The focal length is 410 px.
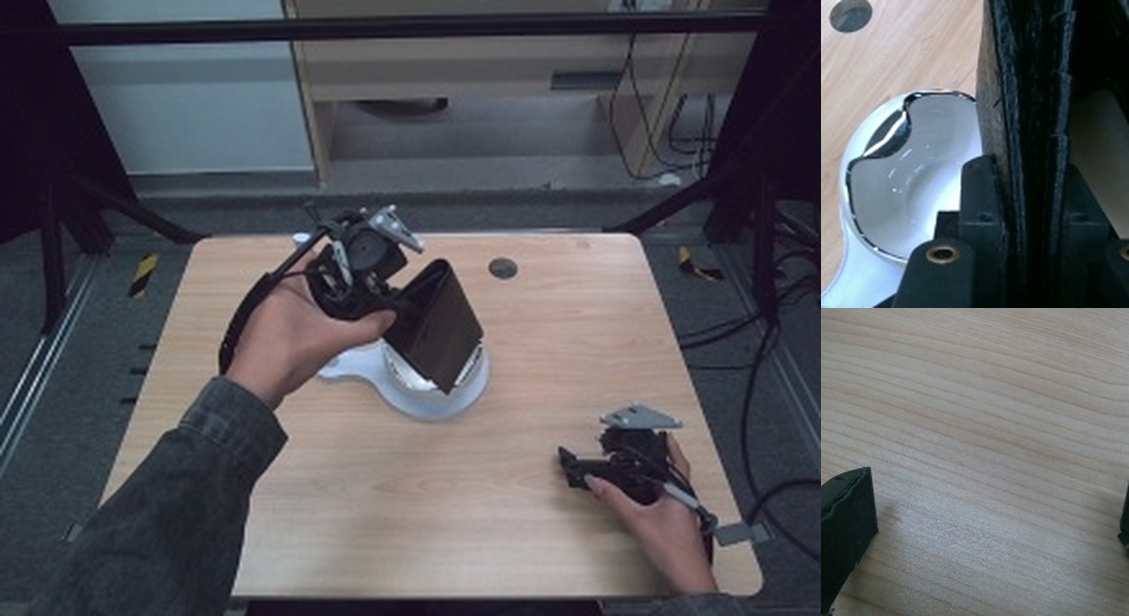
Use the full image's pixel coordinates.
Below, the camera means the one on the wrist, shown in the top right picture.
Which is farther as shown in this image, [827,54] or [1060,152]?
[827,54]

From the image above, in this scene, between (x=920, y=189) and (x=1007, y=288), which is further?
(x=920, y=189)

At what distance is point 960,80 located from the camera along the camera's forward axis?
422mm

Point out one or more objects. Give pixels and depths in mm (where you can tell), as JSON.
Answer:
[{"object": "dish", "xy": [904, 174], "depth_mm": 359}, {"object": "wallet", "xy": [1084, 80]}]

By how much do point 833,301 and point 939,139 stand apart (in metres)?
0.164

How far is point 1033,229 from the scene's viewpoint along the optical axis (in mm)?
84

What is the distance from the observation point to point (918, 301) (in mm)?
63

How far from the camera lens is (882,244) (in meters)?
0.297

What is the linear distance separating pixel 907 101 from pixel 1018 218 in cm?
21.7

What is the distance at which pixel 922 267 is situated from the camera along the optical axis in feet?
0.233

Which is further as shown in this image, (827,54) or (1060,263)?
(827,54)

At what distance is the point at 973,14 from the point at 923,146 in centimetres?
18.2

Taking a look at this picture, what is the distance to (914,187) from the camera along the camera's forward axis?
1.193 feet

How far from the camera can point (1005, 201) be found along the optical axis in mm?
91

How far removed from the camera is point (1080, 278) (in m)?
0.080

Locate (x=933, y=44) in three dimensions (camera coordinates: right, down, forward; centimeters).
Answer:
(-4.5, -11.7, 44.2)

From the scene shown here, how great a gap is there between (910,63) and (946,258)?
0.383m

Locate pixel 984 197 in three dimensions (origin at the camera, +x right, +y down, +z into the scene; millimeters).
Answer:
(2, 10, 92)
